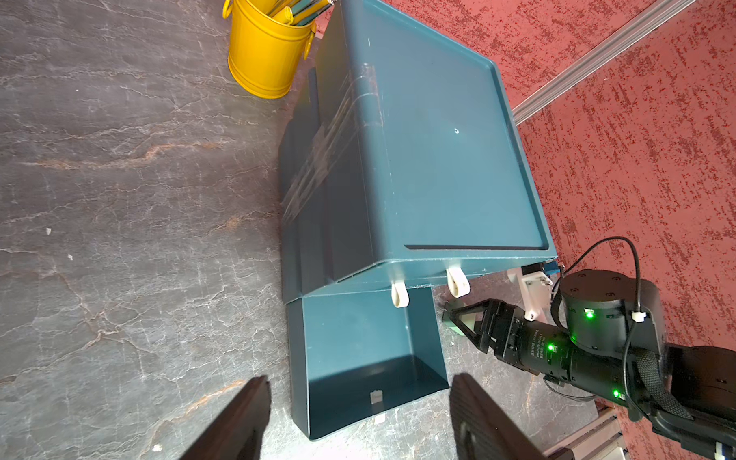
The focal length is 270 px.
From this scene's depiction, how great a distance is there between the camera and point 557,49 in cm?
65.6

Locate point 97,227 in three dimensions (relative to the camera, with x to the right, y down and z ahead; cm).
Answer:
(-26.9, -0.3, 26.3)

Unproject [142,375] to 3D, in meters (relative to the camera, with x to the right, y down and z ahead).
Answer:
(-0.212, 0.128, 0.248)

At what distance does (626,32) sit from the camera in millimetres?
622

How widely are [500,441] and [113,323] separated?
12.95 inches

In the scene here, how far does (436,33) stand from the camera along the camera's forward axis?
25.3cm

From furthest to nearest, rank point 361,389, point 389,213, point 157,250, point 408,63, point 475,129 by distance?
point 361,389 > point 157,250 > point 475,129 > point 408,63 > point 389,213

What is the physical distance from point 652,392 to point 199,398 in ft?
1.385

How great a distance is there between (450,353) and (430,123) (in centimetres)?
35.6

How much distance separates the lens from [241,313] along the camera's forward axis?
30.5 centimetres

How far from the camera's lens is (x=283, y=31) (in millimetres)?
321

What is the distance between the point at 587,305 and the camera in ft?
0.872

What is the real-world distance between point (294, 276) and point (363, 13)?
0.232 metres

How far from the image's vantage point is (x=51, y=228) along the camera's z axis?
0.246m

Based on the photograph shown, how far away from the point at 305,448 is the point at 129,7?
55.1 centimetres

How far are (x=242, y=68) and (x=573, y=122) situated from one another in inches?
30.92

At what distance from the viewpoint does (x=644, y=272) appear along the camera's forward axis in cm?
59.7

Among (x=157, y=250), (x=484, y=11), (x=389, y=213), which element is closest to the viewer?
(x=389, y=213)

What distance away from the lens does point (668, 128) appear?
1.902ft

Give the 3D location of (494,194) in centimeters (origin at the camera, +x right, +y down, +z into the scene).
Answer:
(10.4, -2.8, 23.2)

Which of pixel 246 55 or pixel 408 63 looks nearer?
pixel 408 63

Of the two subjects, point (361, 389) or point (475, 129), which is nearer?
point (475, 129)
